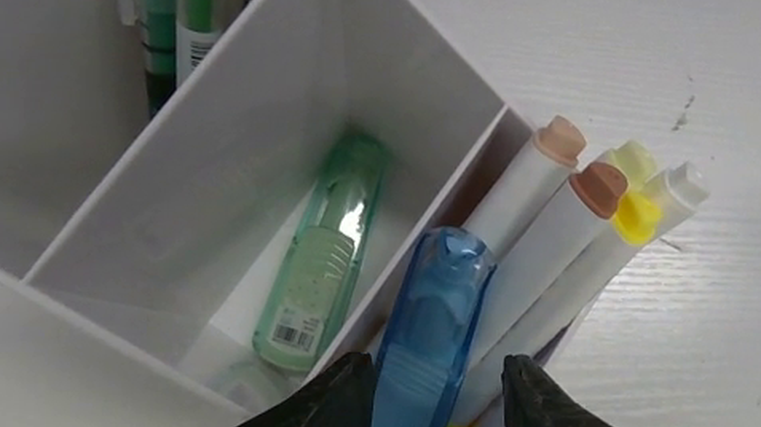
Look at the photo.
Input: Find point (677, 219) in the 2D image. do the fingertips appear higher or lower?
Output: In the 2D image, the fingertips appear lower than point (677, 219).
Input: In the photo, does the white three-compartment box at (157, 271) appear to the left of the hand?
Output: yes
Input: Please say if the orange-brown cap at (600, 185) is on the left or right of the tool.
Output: Hmm, right.
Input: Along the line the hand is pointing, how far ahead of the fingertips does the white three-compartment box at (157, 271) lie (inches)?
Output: Around 0.9 inches to go.
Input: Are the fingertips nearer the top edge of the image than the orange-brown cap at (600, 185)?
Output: No.
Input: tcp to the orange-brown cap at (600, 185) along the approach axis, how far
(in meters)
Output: 0.022 meters more.
